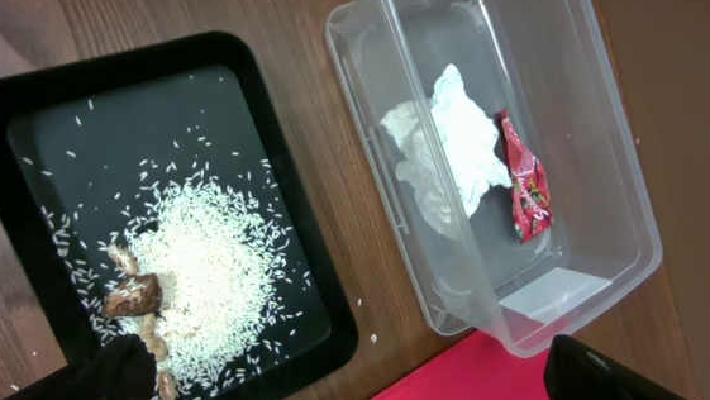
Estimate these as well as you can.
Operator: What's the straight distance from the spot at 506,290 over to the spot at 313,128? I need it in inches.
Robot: The distance of the spot at 506,290 from the spot at 313,128 is about 9.7in.
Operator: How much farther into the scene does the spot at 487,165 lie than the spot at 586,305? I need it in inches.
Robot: Depth-wise, the spot at 487,165 exceeds the spot at 586,305 by 2.0in.
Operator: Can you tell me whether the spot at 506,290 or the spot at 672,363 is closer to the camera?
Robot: Weighing the spot at 506,290 against the spot at 672,363 for camera distance, the nearer is the spot at 506,290.
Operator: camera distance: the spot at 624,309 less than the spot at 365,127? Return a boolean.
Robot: false
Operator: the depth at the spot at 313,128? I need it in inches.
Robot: From the lens, the spot at 313,128 is about 14.2in away.
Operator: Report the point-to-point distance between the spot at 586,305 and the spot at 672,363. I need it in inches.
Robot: The real-world distance between the spot at 586,305 and the spot at 672,363 is approximately 12.3in.
